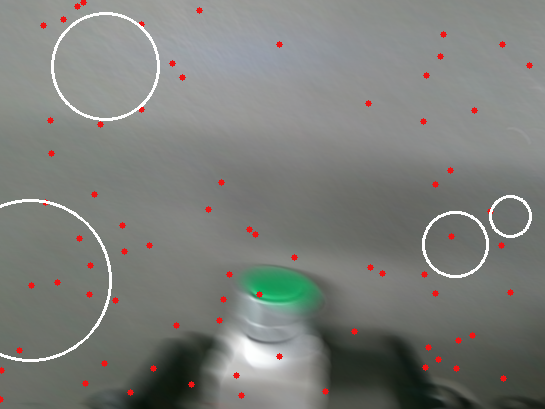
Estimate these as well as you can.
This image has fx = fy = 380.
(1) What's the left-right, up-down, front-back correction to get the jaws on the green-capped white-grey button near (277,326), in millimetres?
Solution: 2 mm left; 33 mm up; 36 mm back
